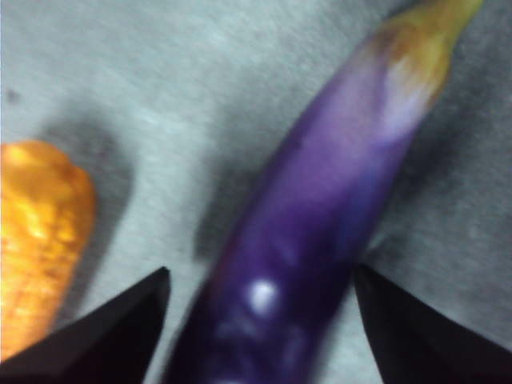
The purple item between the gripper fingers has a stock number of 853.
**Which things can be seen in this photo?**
An eggplant, a bumpy orange item, dark gripper fingers and a grey surface

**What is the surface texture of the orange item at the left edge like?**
Bumpy and shiny

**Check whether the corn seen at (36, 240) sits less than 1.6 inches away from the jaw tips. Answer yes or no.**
No

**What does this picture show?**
A close-up view from a gripper shows a glossy purple eggplant and a bumpy orange item lying on a grey surface.

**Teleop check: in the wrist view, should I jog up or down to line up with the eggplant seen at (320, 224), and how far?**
Up by 1.3 inches

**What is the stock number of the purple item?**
The purple item's stock number is 853.

